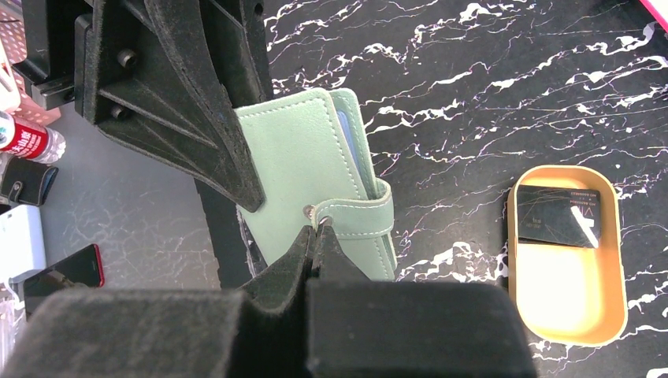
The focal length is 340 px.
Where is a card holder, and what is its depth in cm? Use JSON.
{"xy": [28, 176], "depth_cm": 61.6}
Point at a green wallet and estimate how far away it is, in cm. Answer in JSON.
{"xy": [302, 129], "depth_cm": 13.4}
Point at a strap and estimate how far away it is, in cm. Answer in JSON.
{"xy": [362, 216], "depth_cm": 14.7}
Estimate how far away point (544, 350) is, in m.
0.382
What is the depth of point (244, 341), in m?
0.039
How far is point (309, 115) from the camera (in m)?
0.130
